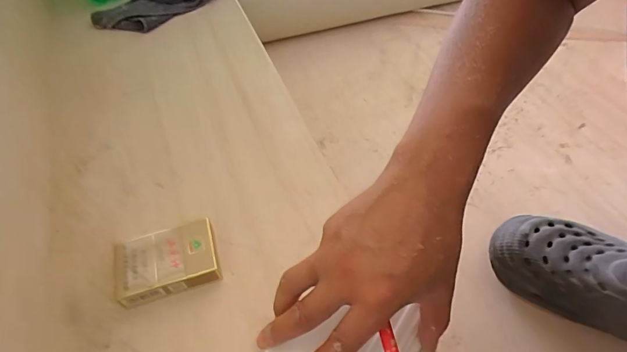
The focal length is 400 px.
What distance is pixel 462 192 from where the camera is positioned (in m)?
0.271

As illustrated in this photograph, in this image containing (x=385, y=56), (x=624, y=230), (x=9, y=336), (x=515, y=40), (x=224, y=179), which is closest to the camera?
(x=515, y=40)

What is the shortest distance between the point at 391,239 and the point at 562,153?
52.7 centimetres

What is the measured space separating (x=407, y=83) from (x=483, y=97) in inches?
20.05

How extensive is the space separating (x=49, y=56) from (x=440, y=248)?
0.552 meters

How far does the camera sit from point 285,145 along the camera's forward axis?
45.7 centimetres

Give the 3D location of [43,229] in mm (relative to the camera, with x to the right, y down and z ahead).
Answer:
(-270, 53, 396)

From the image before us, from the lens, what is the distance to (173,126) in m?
0.484

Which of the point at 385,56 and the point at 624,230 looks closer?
the point at 624,230

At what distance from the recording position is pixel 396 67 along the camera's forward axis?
81.4cm

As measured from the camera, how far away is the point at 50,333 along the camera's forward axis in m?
0.335

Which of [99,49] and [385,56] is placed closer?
[99,49]

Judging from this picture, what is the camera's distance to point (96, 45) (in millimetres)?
584

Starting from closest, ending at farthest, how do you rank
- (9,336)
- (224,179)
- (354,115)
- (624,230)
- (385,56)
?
1. (9,336)
2. (224,179)
3. (624,230)
4. (354,115)
5. (385,56)

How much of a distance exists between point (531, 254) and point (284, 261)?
0.311 metres

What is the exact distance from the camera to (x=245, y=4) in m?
0.869

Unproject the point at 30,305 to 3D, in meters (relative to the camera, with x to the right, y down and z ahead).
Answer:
(-0.248, 0.114, 0.347)

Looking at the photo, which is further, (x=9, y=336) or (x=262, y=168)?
(x=262, y=168)

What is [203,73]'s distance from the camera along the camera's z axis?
1.746ft

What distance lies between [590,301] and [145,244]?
1.556 feet

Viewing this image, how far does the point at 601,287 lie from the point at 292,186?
0.356 m

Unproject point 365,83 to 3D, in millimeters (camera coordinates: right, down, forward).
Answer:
(103, -184, 785)

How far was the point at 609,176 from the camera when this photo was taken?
608 mm
